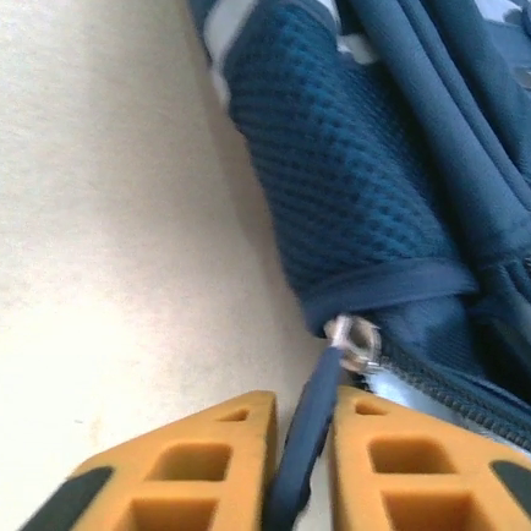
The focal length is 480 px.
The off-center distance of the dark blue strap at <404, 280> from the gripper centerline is 2.1 centimeters to the right.
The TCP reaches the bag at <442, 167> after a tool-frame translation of 3.5 centimeters to the right, 3.6 centimeters up and 4.2 centimeters forward.
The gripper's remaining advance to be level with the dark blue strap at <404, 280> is 1.1 centimeters.
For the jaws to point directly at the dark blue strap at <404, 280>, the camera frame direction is up.
